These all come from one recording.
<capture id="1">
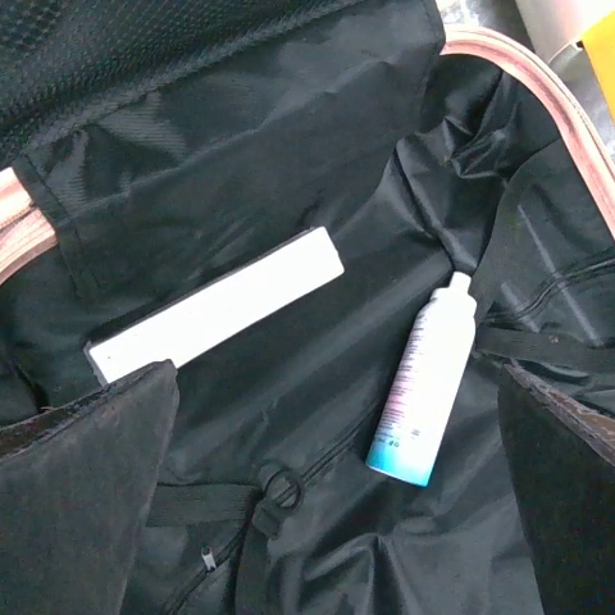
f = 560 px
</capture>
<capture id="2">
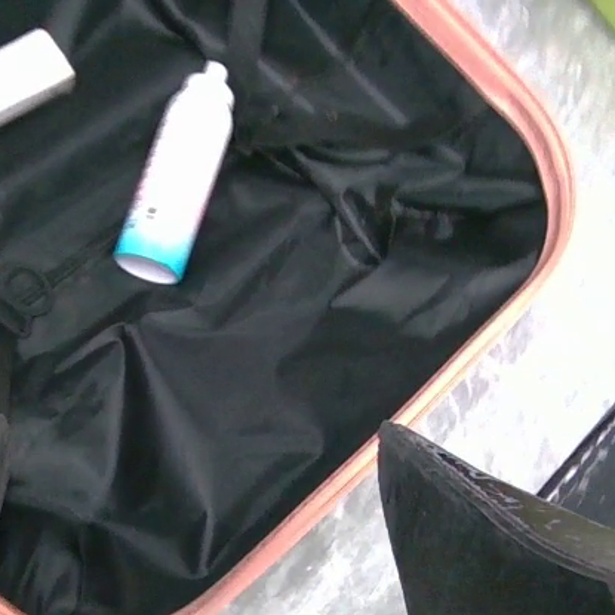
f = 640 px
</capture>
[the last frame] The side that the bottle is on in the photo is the left.
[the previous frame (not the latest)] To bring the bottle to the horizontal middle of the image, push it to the left.
